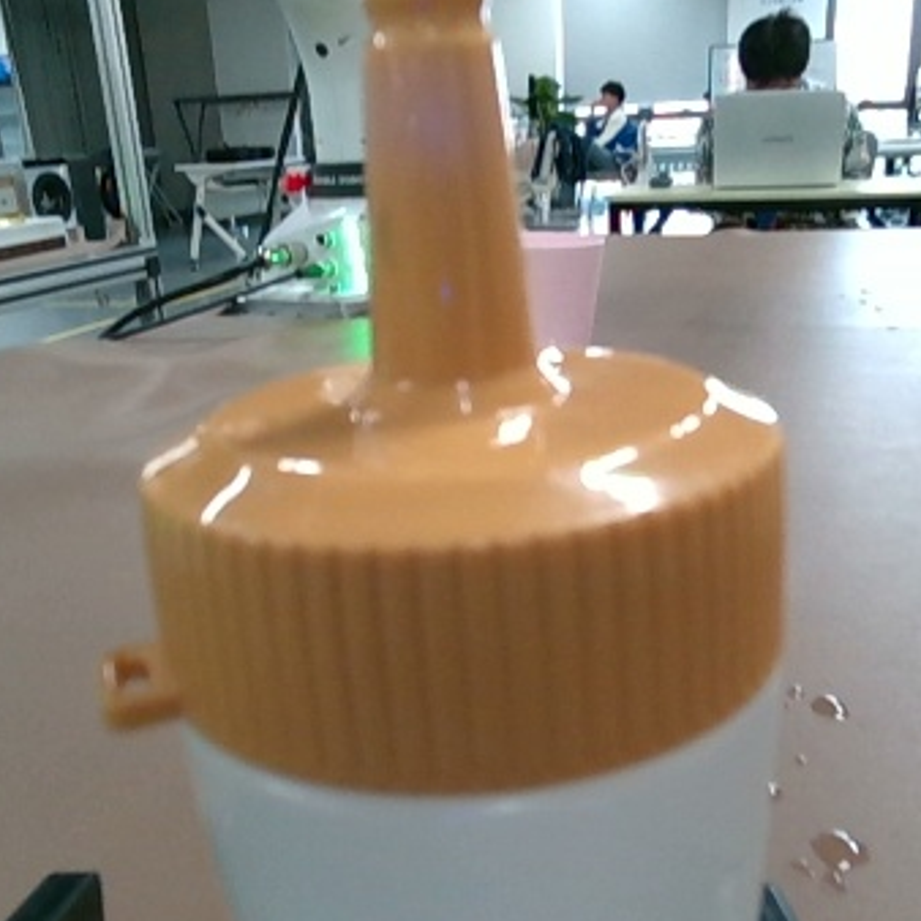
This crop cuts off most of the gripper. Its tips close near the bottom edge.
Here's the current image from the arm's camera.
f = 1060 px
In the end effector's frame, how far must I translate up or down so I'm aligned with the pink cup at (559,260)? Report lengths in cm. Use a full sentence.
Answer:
The TCP, moving up or down in the tool frame to center on the pink cup at (559,260), needs to go 14.7 cm up.
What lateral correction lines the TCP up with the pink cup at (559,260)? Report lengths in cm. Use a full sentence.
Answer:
Measured left/right from the fingertips, the pink cup at (559,260) sits 5.0 cm to the right.
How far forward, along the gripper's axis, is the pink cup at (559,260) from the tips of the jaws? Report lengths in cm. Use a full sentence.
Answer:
Along where the gripper points, the separation between its tips and the pink cup at (559,260) is 39.7 cm.
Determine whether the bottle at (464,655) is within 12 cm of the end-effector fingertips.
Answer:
Yes
